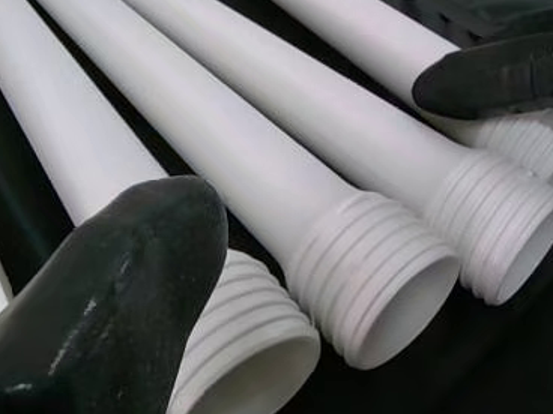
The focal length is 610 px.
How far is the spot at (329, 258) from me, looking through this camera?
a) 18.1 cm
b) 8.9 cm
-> a) 18.1 cm
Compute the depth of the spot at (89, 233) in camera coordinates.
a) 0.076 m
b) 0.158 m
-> a) 0.076 m
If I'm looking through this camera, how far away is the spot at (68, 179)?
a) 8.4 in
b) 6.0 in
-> a) 8.4 in
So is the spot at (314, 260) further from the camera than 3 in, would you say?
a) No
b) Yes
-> b) Yes
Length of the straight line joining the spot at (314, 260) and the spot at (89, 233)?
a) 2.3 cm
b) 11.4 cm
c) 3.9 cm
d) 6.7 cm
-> b) 11.4 cm
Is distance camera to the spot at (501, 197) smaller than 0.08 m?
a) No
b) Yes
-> a) No
